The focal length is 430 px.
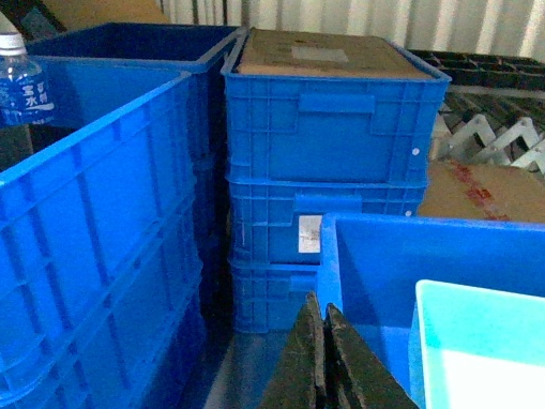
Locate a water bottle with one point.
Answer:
[21, 77]

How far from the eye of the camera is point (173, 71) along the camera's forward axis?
0.59 m

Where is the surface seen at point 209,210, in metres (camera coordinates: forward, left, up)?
(0.729, 0.105, -0.011)

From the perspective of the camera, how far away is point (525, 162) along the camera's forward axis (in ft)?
3.54

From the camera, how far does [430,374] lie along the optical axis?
0.50 metres

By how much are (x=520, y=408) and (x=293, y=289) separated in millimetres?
366

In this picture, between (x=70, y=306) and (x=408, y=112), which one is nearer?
(x=70, y=306)

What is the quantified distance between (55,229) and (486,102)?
109.6 centimetres

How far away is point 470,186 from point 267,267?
53.0 centimetres

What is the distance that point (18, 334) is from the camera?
1.005ft

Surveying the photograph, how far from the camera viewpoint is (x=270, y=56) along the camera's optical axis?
694mm

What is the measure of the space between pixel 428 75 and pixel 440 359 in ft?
1.29

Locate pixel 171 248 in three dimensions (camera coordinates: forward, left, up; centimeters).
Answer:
(58.3, 13.4, -6.0)

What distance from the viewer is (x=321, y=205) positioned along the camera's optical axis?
2.136 ft

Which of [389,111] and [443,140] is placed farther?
[443,140]

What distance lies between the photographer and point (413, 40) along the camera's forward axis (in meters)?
1.57

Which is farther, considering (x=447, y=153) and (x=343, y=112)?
(x=447, y=153)

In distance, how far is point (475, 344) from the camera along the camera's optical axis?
1.696 ft
